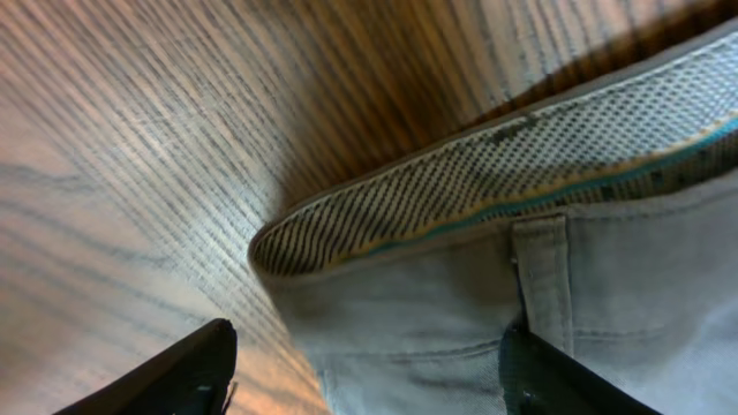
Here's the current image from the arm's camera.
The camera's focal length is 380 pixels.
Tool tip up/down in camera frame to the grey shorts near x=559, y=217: up
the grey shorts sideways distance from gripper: 4.7 cm right
